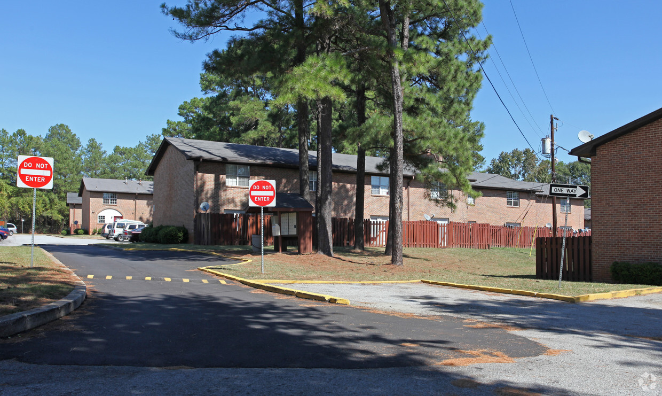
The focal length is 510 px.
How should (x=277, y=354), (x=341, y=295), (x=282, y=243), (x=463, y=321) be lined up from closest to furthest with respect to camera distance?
1. (x=277, y=354)
2. (x=463, y=321)
3. (x=341, y=295)
4. (x=282, y=243)

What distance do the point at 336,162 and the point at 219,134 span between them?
2108 centimetres

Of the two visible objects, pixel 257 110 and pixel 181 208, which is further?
pixel 257 110

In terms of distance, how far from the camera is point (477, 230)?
3509 centimetres

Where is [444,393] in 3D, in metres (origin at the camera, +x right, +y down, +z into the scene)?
(1.02, 1.75, 4.61)

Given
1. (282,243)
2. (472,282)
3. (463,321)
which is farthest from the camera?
(282,243)

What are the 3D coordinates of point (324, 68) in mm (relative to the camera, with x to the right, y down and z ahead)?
(-211, -4462, 17625)

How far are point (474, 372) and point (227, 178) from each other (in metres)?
28.1

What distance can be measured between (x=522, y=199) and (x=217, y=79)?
35394mm

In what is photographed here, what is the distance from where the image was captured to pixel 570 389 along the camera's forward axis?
4.81 metres

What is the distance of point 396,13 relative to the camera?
64.5ft

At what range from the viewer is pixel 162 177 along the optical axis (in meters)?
37.5

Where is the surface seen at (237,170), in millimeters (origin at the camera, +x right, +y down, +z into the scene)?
(-5931, -1723, 32438)

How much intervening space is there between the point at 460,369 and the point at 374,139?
16431 millimetres

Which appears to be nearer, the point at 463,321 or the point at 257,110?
the point at 463,321

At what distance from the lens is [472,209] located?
42.1m

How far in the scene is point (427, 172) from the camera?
2358 cm

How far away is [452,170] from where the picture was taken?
22766mm

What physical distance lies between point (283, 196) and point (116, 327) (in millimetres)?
14506

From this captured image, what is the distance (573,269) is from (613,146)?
417 cm

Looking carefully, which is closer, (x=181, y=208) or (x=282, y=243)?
(x=282, y=243)

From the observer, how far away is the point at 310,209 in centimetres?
2073

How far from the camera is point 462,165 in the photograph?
22422mm
